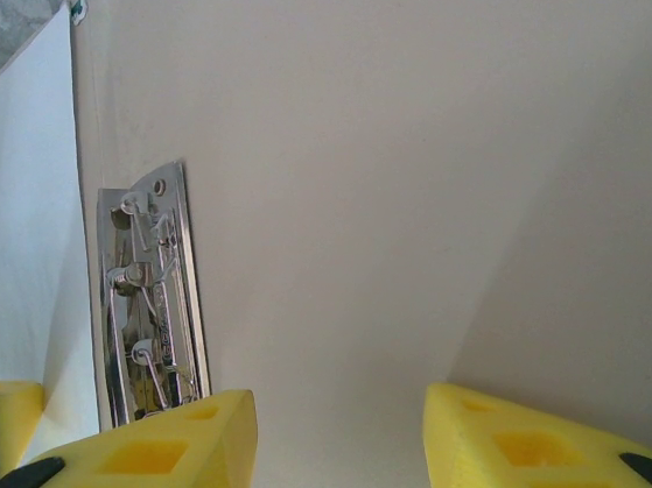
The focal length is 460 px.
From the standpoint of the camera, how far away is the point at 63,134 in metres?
0.199

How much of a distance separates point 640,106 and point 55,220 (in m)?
0.211

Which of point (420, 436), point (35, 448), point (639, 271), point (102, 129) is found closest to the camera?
point (639, 271)

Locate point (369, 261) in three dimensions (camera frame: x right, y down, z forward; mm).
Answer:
(10, 4, 104)

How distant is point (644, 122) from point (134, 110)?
0.156m

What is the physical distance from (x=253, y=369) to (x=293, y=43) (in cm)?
8.9

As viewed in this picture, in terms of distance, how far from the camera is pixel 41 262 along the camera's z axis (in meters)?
0.205

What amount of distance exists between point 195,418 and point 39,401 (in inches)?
6.18

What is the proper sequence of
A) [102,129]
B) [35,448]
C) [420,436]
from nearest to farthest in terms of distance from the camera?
[420,436]
[102,129]
[35,448]

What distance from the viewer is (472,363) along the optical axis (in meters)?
0.089

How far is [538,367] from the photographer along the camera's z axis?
8.2cm

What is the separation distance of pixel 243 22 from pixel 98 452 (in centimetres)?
11.8

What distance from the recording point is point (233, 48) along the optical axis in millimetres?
136

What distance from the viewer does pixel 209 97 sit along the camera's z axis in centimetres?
14.1

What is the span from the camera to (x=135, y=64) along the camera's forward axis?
168mm

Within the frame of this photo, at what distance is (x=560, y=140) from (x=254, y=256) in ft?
0.261

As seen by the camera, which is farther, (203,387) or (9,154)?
(9,154)

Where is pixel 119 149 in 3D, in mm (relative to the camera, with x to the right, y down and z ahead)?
(-77, -35, 170)

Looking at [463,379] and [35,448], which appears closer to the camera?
[463,379]

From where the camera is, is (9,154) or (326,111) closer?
(326,111)

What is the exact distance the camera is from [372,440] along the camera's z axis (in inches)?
4.00

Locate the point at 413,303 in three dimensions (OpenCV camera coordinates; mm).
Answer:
(19, 13, 97)

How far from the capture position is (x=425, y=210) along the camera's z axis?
9.7 centimetres
